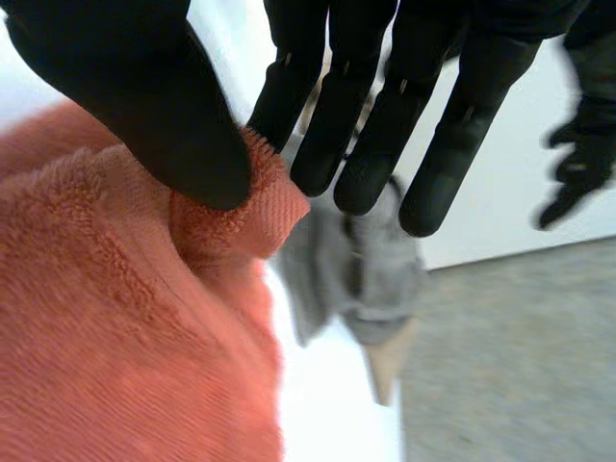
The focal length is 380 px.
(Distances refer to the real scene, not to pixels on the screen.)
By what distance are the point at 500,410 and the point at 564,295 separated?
0.258m

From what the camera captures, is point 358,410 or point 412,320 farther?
point 412,320

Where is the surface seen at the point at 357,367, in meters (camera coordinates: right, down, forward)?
(0.067, 0.177, 0.479)

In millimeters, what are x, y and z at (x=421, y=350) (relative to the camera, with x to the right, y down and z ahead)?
(229, 242, 745)

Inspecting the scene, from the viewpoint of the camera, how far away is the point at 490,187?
0.707m

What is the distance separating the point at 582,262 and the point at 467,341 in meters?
0.280

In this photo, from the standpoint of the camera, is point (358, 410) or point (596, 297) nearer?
point (358, 410)

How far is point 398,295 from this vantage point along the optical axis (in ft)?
1.588

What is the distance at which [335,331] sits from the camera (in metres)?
0.433

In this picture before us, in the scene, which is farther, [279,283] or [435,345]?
[435,345]

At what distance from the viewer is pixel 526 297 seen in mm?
736

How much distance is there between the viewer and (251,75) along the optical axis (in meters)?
0.382

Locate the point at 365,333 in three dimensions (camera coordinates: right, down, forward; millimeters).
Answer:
(80, 140, 501)

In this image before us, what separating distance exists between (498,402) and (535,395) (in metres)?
0.059

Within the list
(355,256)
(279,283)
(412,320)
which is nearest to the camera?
(279,283)

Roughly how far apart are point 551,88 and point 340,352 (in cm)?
50.7

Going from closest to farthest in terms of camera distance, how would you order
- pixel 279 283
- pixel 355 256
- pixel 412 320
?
pixel 279 283, pixel 355 256, pixel 412 320

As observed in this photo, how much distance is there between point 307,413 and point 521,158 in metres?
0.576

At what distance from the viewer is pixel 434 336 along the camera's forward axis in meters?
0.756

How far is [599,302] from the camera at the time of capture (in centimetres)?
67.1

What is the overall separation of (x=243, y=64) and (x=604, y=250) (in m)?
0.775

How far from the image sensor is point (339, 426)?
38.3 centimetres

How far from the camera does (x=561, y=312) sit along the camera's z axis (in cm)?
68.5
